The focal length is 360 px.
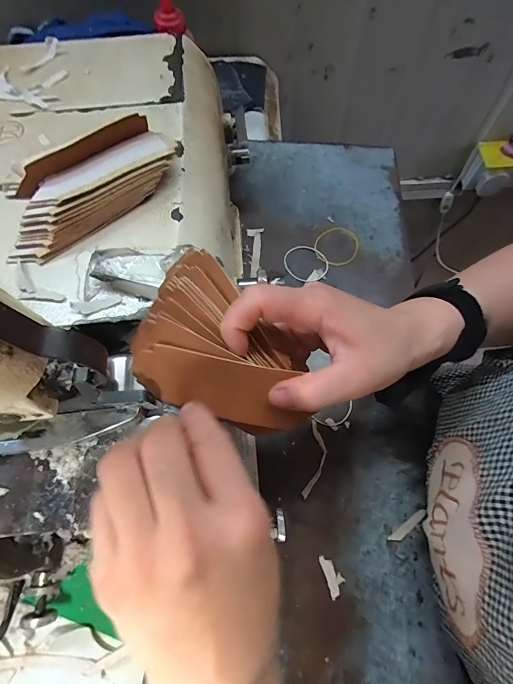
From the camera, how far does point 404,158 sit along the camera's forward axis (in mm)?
831

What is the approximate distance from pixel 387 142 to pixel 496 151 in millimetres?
233

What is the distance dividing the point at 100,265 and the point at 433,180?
0.76 metres

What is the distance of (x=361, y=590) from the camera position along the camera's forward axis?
296mm

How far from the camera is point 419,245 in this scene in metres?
1.00

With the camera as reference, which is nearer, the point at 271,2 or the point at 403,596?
the point at 403,596

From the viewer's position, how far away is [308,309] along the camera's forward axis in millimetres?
204

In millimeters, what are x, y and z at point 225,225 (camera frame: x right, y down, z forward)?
(-29, -109, 336)

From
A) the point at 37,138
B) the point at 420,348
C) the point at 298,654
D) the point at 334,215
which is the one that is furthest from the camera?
the point at 334,215

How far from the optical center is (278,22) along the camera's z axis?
1.767 ft

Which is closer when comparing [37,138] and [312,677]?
[312,677]

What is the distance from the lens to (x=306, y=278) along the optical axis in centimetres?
41.6

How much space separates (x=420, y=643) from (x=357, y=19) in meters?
0.79

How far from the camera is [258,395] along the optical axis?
0.697ft

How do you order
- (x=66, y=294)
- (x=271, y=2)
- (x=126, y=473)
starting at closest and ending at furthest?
(x=126, y=473)
(x=66, y=294)
(x=271, y=2)

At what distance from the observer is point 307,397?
18.8 cm

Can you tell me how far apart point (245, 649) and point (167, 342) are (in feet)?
0.49

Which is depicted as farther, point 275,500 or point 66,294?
point 275,500

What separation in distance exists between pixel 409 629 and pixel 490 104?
84.1 centimetres

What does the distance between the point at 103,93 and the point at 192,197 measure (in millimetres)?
152

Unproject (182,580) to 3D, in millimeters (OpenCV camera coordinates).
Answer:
(-26, 83, 123)

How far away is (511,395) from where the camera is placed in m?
0.22

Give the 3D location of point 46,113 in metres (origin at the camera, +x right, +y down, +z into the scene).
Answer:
(-0.190, -0.207, 0.331)
